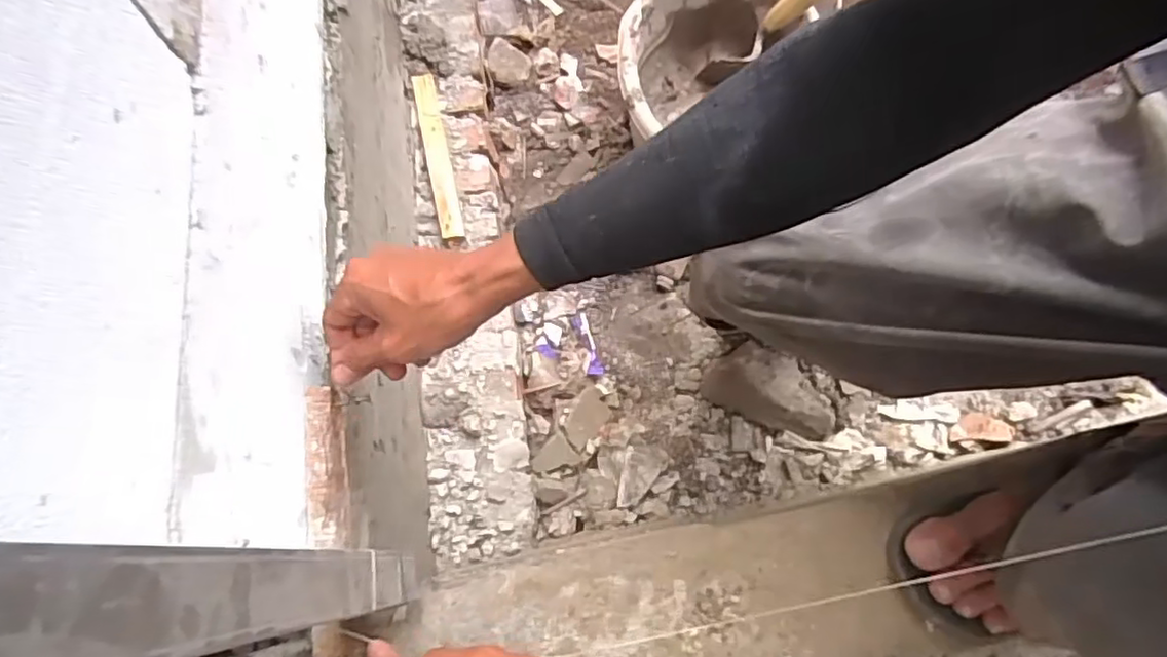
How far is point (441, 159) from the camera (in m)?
0.97
